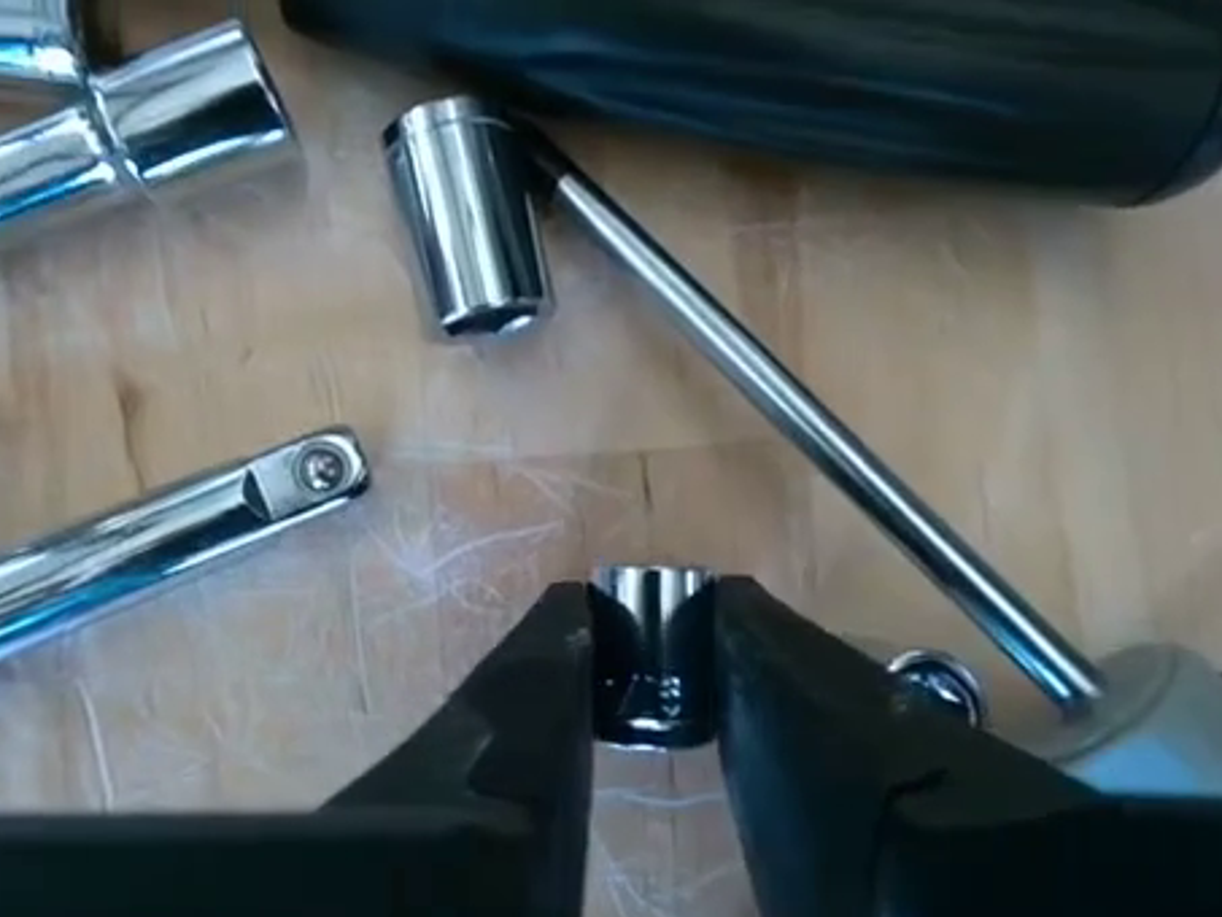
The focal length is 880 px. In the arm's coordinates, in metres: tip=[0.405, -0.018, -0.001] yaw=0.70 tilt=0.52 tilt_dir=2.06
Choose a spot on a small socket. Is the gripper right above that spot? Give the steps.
Small socket: pixel (646, 659)
Going straight down, the gripper lands at: (639, 633)
Gap right in the picture ~ -0.002 m
Gap up in the picture ~ -0.002 m
Picture right, in the arm's axes = (cos(yaw), sin(yaw)) = (cos(0.70), sin(0.70)) = (0.765, 0.644)
Picture up, in the arm's axes = (-sin(yaw), cos(yaw)) = (-0.644, 0.765)
Move = gap right * picture right + gap up * picture up = -0.002 * (0.765, 0.644) + (-0.002) * (-0.644, 0.765) = (0.000, -0.003) m
Target = tip + move = (0.405, -0.018) + (0.000, -0.003) = (0.405, -0.021) m
Distance to move = sqrt(0.000**2 + (-0.003)**2) = 0.003 m
Lined up (within 0.02 m)? 0.003 < 0.02, so yes
